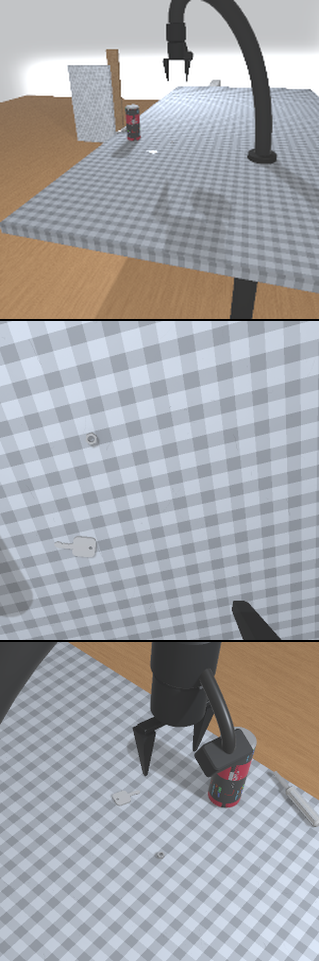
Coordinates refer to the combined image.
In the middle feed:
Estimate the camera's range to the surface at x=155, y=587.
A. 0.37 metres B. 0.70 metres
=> A.
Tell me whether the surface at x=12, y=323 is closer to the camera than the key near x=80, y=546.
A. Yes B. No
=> A.
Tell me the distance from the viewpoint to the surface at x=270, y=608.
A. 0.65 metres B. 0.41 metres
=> B.
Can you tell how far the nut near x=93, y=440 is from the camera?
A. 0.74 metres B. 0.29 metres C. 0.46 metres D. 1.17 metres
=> B.
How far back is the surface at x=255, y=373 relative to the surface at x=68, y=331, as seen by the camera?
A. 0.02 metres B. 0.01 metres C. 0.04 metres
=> C.
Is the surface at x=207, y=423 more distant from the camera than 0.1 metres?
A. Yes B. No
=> A.
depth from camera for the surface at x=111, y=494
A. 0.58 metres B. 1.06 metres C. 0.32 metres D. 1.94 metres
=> C.
